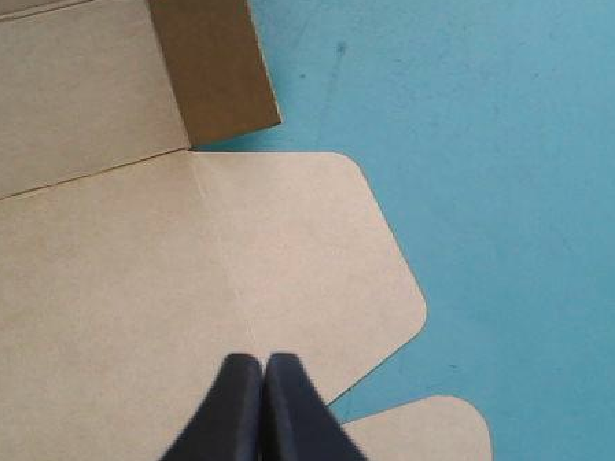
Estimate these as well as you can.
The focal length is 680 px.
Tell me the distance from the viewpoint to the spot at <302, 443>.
about 8.8 centimetres
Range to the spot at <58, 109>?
about 40.0 centimetres
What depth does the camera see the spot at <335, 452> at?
about 8.7 centimetres
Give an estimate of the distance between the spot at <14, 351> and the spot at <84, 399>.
about 4.6 centimetres
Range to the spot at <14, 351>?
about 34.6 centimetres
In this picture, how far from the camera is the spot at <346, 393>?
about 36.0 centimetres
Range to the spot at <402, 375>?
about 36.7 centimetres
